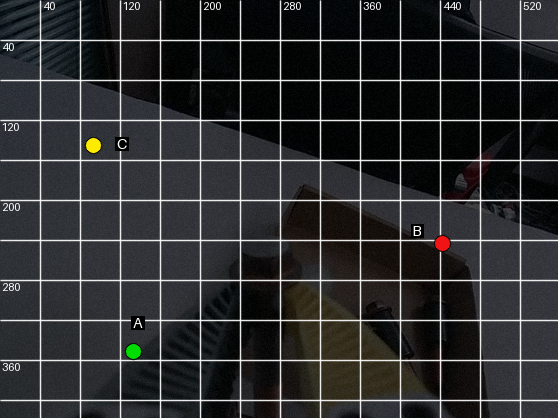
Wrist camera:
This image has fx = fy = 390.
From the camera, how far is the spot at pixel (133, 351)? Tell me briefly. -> 23.5 centimeters or so.
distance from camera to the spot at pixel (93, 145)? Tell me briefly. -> About 37.3 centimeters.
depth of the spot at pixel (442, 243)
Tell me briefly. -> The camera is 42.4 centimeters from the spot at pixel (442, 243).
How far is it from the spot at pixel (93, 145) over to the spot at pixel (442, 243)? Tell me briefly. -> Roughly 36.7 centimeters.
